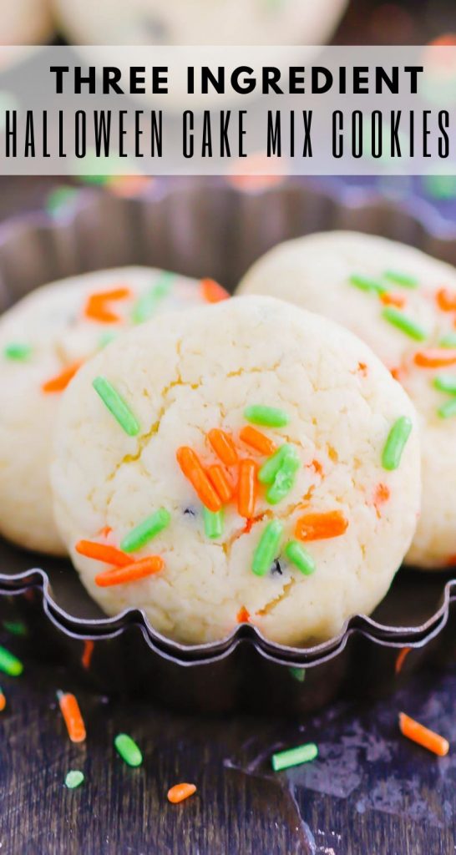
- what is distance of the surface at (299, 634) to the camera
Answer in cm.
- around 21.9 centimeters
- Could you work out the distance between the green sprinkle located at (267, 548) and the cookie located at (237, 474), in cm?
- around 1.2 centimeters
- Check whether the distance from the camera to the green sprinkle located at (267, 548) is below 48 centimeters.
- yep
